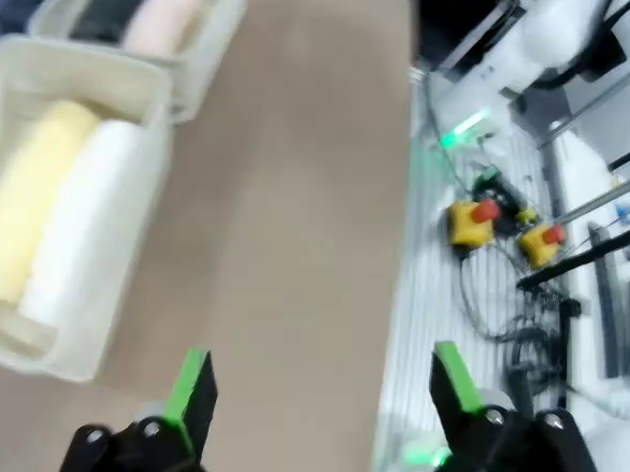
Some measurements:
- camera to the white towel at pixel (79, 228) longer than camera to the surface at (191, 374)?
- Yes.
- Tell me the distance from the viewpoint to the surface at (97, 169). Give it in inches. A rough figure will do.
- 13 in.
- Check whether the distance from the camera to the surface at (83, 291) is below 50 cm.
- Yes.
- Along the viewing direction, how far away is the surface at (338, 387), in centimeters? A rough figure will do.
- 41 cm.
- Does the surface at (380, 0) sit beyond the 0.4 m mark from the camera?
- Yes.
